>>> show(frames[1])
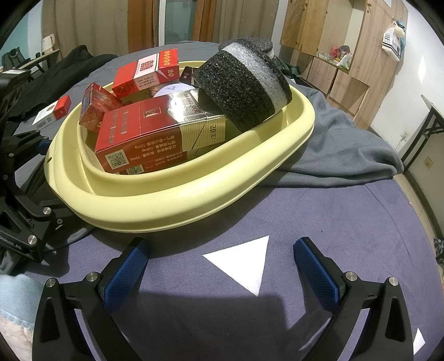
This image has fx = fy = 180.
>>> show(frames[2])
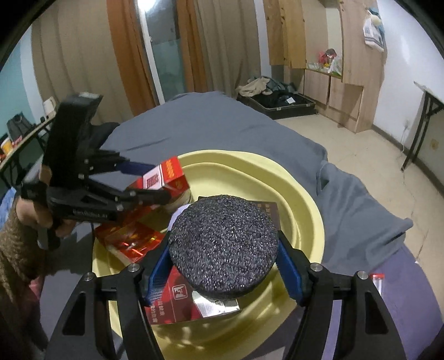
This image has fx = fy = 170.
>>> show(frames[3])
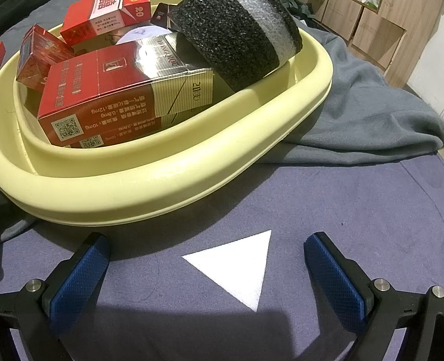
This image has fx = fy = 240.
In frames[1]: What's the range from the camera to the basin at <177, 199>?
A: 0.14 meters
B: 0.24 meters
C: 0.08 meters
C
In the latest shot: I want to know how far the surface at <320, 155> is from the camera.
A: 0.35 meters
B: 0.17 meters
B
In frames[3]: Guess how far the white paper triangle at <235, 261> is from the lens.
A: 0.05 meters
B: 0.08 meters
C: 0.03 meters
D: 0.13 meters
D
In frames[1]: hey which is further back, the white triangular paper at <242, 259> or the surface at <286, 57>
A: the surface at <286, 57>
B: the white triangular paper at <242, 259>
A
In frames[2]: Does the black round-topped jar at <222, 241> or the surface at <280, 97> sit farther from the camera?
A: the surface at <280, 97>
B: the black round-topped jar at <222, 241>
A
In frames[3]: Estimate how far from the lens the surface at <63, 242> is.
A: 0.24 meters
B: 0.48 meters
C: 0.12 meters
C
